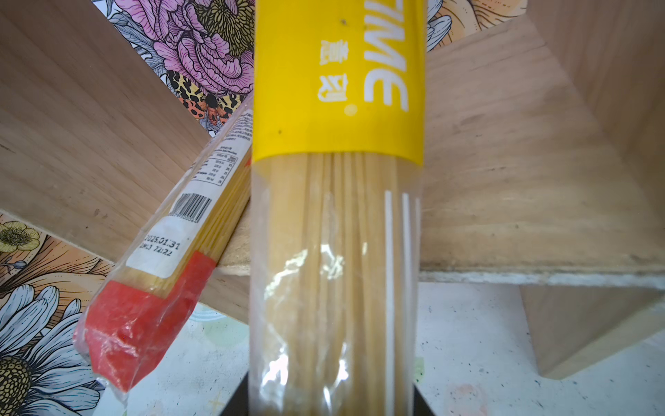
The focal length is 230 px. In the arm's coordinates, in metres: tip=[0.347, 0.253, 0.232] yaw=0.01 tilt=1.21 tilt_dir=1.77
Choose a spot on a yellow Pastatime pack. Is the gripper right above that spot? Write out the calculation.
Yellow Pastatime pack: at (340, 67)
Spot straight below the gripper: (331, 357)
Error right in the picture ≈ 0.041 m
Error up in the picture ≈ 0.057 m
Picture right, in the arm's axes = (cos(yaw), sin(yaw)) = (cos(0.01), sin(0.01)) = (1.000, 0.010)
Picture up, in the arm's axes = (-sin(yaw), cos(yaw)) = (-0.010, 1.000)
Move = error right × picture right + error up × picture up = 0.041 × (1.000, 0.010) + 0.057 × (-0.010, 1.000) = (0.040, 0.057) m
Target = tip + move = (0.347, 0.253) + (0.040, 0.057) = (0.387, 0.310) m
Distance to move = √(0.040² + 0.057²) = 0.070 m
Lined up (within 0.02 m)? 0.070 ≥ 0.02, so no
